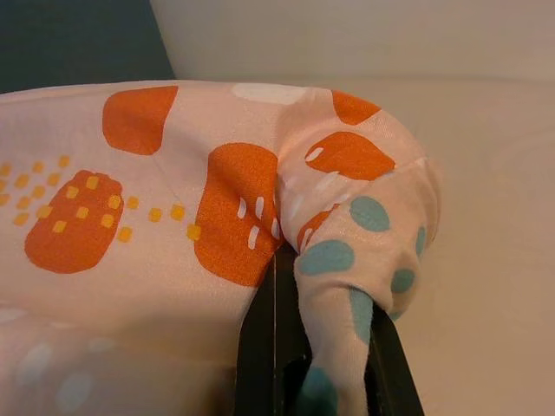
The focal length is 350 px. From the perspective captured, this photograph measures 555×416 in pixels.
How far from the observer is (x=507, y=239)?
0.430 meters

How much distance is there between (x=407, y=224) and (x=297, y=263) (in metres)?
0.028

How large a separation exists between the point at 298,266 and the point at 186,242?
0.146ft

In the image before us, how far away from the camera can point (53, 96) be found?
0.131 metres

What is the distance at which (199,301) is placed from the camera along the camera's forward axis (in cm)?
9.6

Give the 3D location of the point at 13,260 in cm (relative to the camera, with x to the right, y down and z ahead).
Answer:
(-8.1, 1.7, 10.8)

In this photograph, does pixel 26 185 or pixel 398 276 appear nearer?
pixel 398 276

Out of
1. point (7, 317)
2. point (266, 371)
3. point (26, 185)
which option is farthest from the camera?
point (26, 185)

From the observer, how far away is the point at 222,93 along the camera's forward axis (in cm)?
11.7

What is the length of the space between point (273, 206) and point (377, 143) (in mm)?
39

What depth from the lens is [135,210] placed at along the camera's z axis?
0.367ft

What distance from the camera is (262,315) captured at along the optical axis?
75 millimetres

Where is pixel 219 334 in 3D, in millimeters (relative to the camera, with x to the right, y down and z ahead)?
(-15, 34, 90)

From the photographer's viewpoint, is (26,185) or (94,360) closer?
(94,360)

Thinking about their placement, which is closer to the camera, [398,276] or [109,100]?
[398,276]

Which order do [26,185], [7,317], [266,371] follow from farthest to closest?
[26,185], [7,317], [266,371]

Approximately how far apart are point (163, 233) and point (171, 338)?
0.103 feet

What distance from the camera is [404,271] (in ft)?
0.244

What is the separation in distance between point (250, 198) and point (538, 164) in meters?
0.610

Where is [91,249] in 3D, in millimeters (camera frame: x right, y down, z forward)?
(-57, 14, 106)

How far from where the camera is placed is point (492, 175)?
0.534m

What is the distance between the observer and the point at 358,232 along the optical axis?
0.072 m

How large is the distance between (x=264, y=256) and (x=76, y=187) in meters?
0.072
